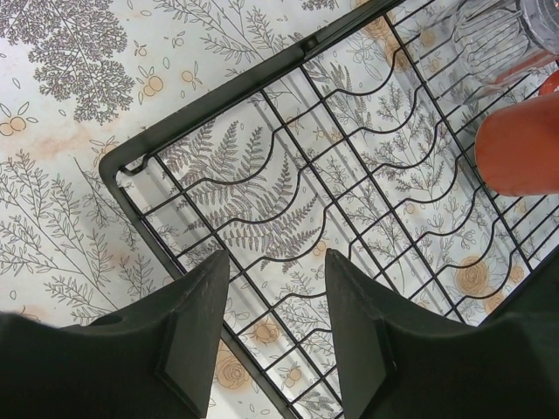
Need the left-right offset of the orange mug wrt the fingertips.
Right 0.186 metres.
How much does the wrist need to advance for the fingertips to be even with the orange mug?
0.133 metres.
